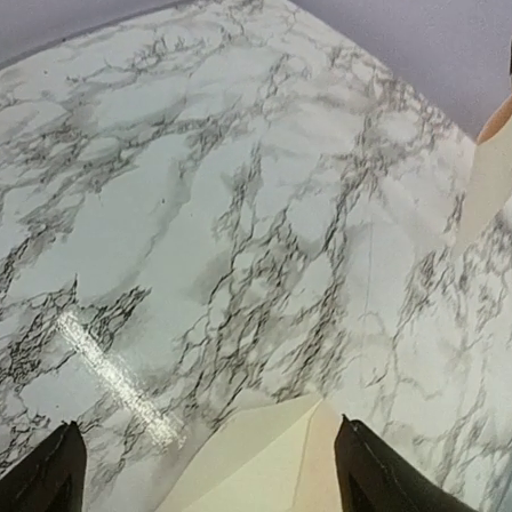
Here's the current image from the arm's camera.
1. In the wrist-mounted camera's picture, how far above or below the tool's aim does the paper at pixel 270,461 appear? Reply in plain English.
Should be 15.6 cm down.
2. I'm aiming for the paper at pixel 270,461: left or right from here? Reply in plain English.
Confirmed: right.
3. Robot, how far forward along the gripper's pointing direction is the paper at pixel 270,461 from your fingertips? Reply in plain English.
9.7 cm forward.
